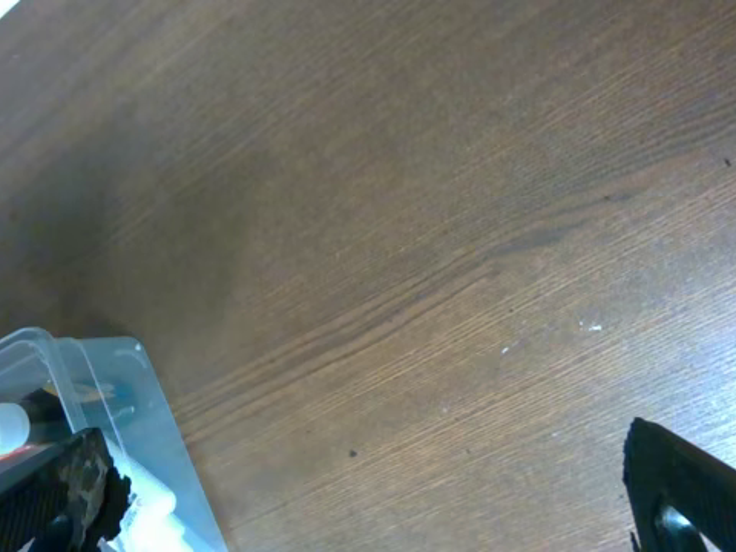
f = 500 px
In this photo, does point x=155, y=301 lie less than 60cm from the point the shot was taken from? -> yes
